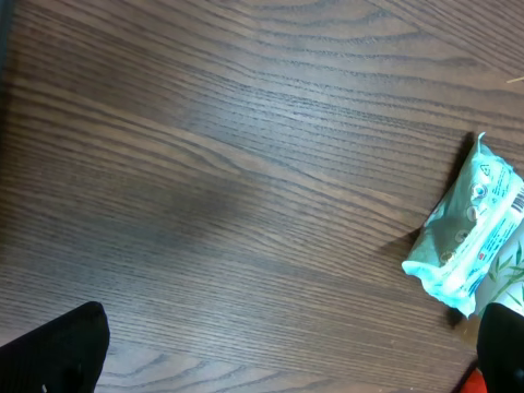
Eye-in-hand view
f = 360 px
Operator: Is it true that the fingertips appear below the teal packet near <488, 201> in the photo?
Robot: Yes.
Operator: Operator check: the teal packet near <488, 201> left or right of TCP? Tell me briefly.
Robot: Should be right.
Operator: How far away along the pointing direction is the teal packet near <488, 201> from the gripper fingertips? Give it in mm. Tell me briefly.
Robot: 164 mm ahead.
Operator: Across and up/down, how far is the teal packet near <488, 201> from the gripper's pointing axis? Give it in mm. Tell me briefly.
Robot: You'd move 150 mm right and 46 mm down.
